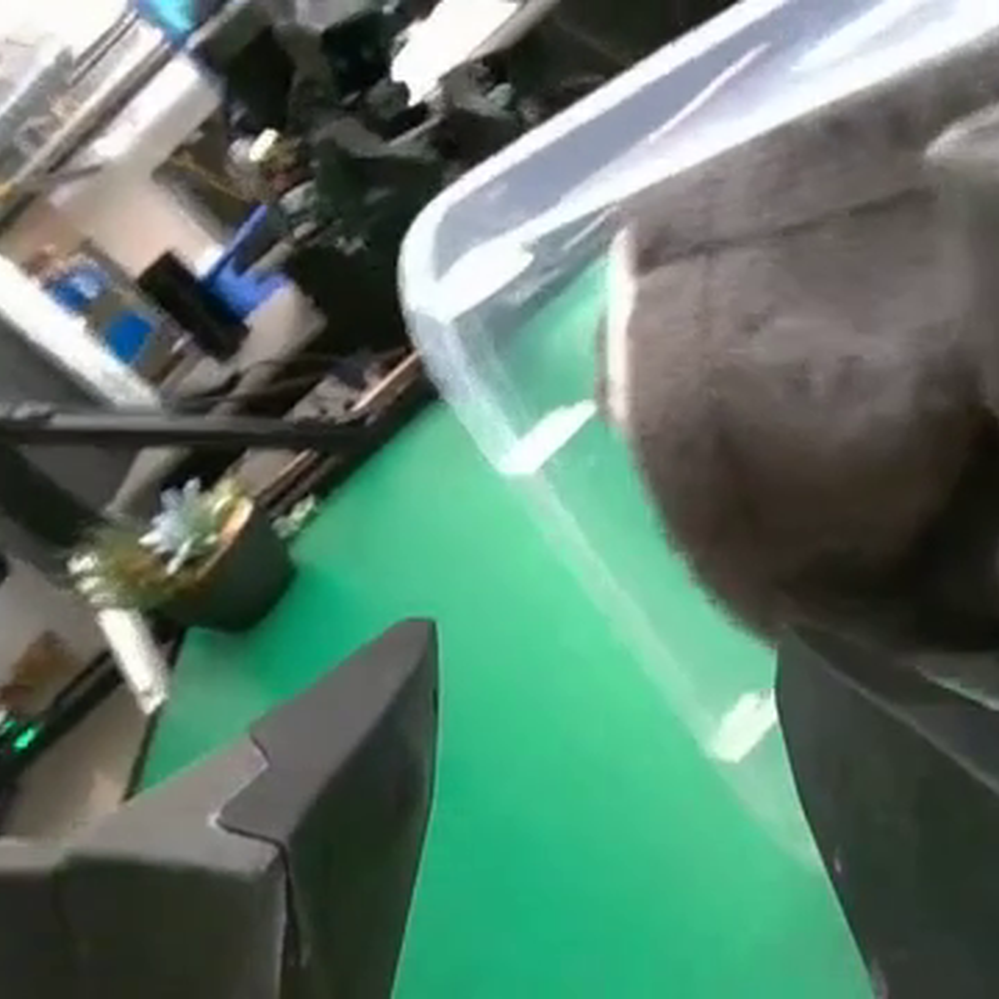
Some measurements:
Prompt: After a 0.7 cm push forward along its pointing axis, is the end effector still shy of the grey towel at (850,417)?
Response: yep

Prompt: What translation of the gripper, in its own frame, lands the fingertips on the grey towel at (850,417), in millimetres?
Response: right: 31 mm; up: 25 mm; forward: 18 mm

